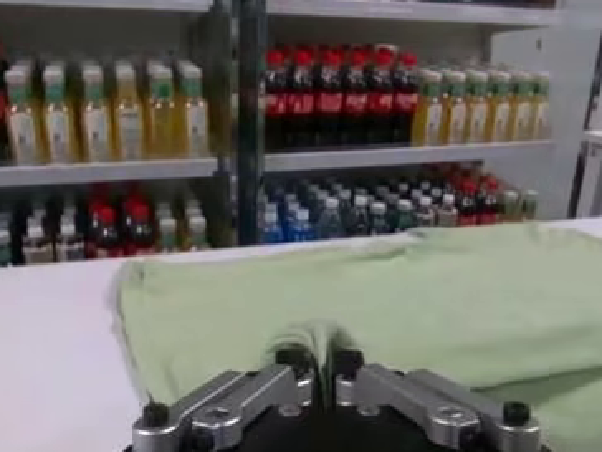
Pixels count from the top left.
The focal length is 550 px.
The point at (x=579, y=43) vs the point at (x=76, y=219): how much deeper into the scene is the first?
a: 0.12 m
b: 0.21 m
c: 0.34 m
b
Would you say the point at (x=374, y=32) sits under 3 m away from the camera?
a: Yes
b: No
a
Guess how far the point at (x=101, y=148) is from the lens.
a: 1.18 m
b: 2.38 m
a
Camera-to-point at (x=564, y=194) range?
a: 1.60 m
b: 0.46 m
c: 0.86 m
a
Tell me if the point at (x=505, y=93) is beyond 0.7 m from the camera.
a: No
b: Yes
b
What is the depth value of the point at (x=52, y=70)?
a: 1.12 m
b: 0.76 m
c: 0.52 m
a
